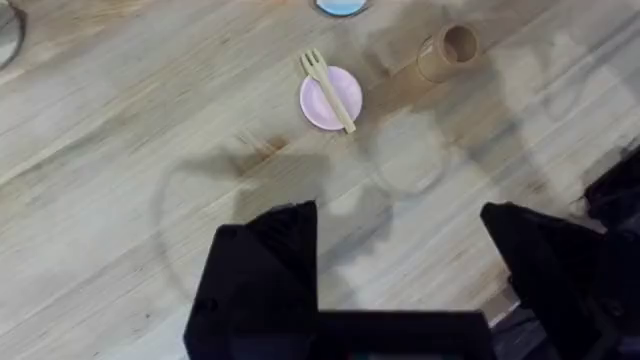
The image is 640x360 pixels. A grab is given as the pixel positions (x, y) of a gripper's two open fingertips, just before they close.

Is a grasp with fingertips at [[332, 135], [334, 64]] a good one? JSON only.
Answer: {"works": true}

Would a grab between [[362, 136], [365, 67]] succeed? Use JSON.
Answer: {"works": false, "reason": "slips"}

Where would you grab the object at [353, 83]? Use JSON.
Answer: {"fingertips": [[294, 90], [364, 93]]}

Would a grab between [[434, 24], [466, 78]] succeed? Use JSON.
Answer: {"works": true}

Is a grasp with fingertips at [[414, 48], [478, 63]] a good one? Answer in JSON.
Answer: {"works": true}

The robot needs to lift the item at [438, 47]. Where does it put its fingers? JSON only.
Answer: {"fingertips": [[430, 27], [464, 79]]}

